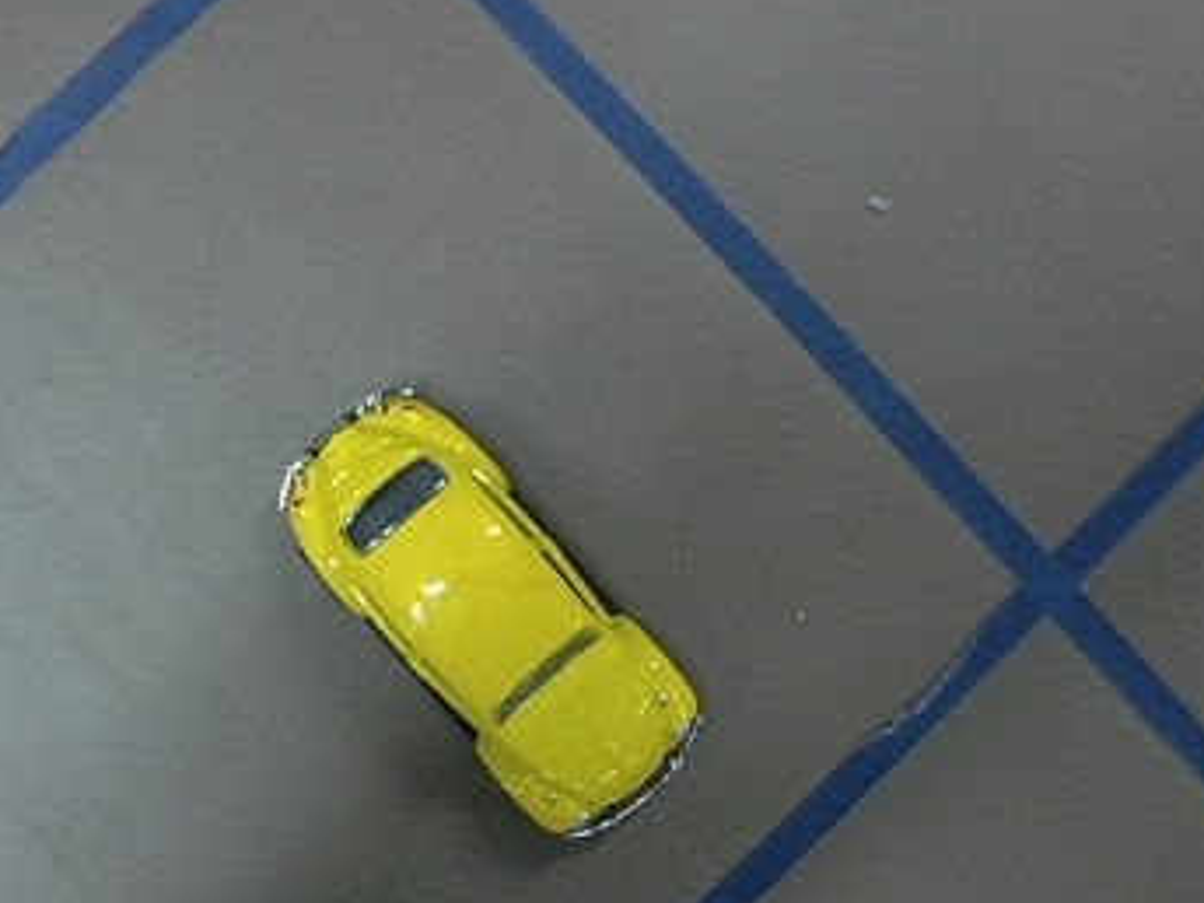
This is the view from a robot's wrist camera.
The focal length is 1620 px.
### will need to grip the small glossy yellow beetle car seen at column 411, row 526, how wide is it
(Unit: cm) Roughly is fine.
around 4 centimetres

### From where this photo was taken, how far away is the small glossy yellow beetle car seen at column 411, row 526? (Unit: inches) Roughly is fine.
around 14 inches

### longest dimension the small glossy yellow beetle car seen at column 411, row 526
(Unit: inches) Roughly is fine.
around 4 inches

